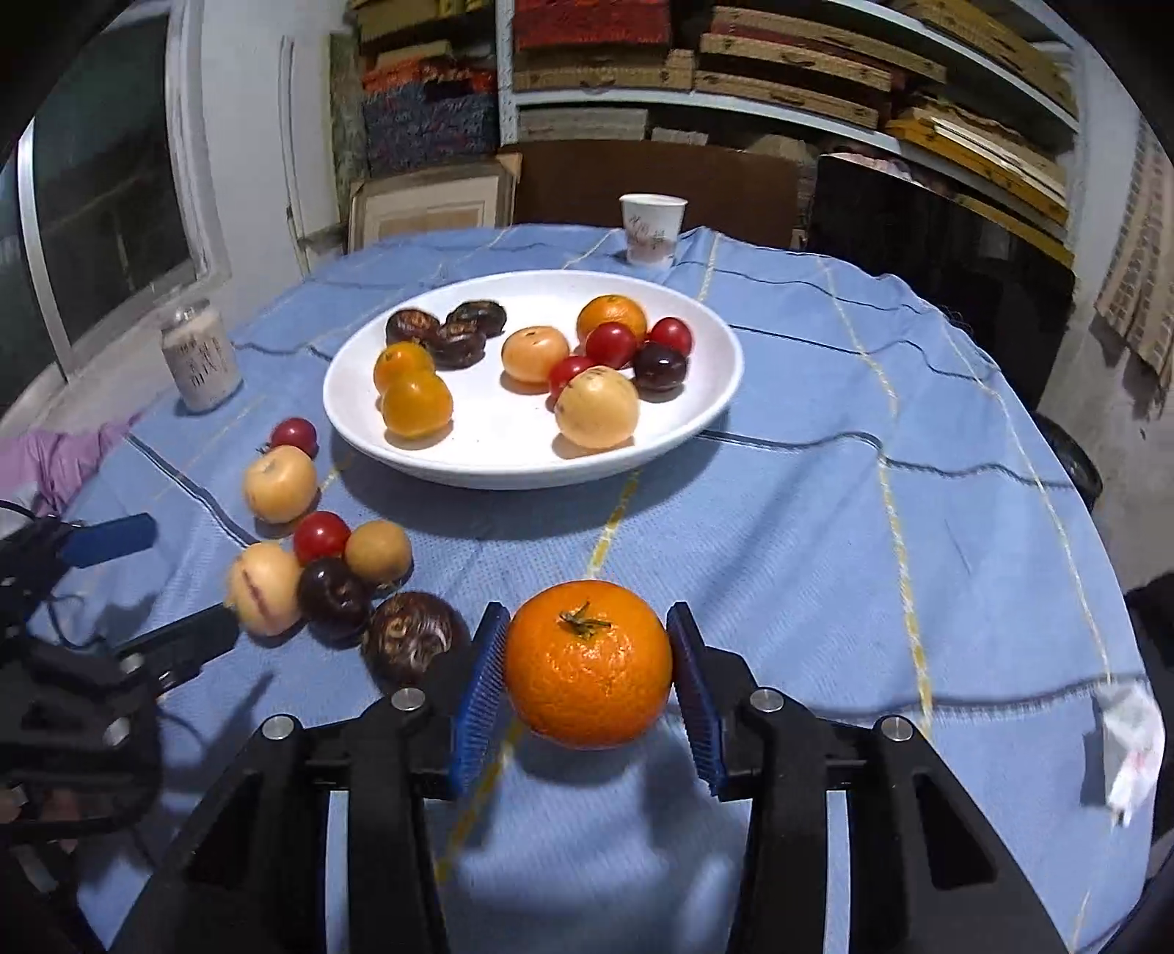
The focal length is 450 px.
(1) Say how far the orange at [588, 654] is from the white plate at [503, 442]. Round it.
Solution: Measured point to point, the orange at [588, 654] and the white plate at [503, 442] are 16 centimeters apart.
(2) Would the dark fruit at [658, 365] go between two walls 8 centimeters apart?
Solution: yes
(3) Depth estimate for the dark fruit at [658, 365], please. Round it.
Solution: The dark fruit at [658, 365] sits 25 centimeters from the camera.
